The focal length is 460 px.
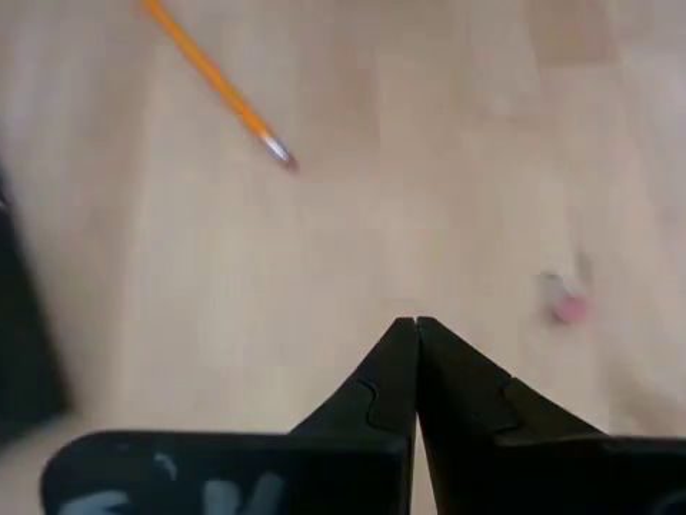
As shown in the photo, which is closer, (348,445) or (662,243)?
(348,445)

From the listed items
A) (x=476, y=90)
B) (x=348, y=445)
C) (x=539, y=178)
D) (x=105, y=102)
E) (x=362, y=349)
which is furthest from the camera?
(x=105, y=102)

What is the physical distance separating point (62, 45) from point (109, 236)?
14.9 centimetres

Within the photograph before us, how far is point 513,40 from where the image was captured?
10.92 inches

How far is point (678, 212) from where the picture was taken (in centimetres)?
23.3

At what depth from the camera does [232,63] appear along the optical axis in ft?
0.96

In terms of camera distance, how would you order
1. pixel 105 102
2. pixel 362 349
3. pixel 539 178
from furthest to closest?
1. pixel 105 102
2. pixel 539 178
3. pixel 362 349

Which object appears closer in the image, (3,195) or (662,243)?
(662,243)

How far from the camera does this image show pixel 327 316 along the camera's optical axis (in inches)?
9.17

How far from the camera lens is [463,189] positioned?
9.79 inches

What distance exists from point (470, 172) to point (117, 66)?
0.760 ft

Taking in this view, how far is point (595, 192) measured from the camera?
24.1cm

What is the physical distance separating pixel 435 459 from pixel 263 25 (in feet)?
0.96

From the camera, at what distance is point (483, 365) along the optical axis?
3.06 inches

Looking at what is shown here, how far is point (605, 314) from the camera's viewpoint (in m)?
0.22

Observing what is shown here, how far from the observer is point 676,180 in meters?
0.24

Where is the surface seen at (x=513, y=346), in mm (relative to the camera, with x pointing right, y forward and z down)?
(82, 219, 43)

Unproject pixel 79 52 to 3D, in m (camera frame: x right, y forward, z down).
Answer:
(-0.171, 0.307, -0.134)

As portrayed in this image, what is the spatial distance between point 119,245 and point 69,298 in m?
0.04

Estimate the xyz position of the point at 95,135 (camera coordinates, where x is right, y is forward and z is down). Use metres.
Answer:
(-0.149, 0.284, -0.074)

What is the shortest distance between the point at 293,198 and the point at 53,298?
0.14 metres

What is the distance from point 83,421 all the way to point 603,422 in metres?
0.25

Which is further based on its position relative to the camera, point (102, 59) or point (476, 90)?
point (102, 59)
